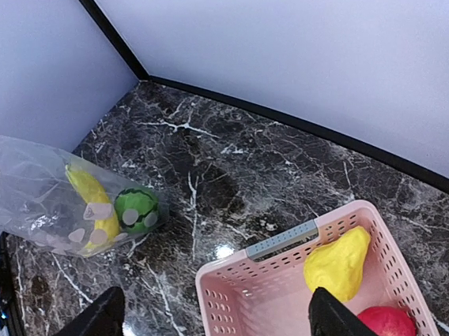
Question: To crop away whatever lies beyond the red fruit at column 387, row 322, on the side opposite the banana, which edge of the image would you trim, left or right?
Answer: right

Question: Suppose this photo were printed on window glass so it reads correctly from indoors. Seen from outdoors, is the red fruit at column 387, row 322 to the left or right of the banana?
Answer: left

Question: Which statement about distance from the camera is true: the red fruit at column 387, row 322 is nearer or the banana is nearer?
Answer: the red fruit is nearer

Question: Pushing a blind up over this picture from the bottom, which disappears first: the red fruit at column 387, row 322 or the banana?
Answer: the red fruit

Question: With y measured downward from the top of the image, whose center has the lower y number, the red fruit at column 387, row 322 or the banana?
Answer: the banana

